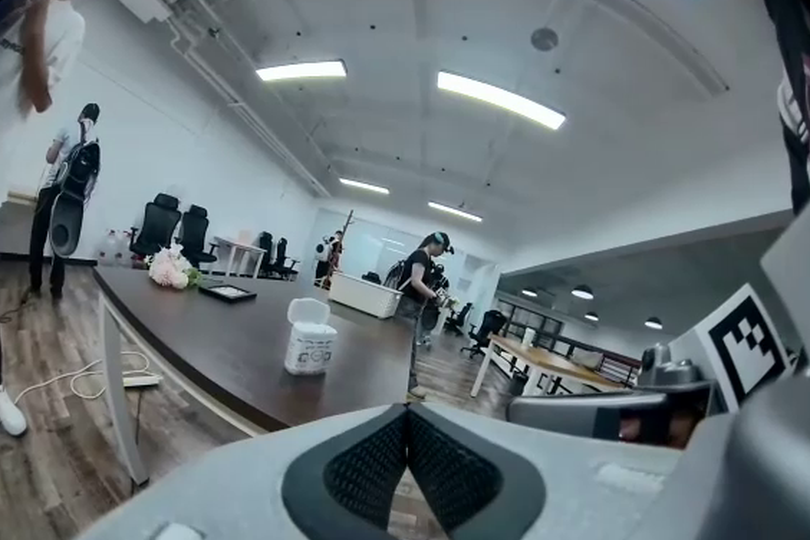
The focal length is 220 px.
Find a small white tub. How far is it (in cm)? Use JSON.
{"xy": [310, 343], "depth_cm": 30.9}
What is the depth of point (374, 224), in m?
5.40
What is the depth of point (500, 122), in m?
2.53
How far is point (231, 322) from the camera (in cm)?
37.9
